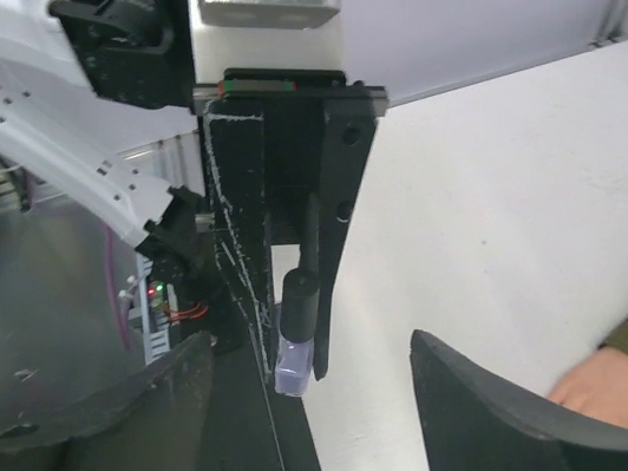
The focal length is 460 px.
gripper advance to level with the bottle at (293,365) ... 20 millimetres
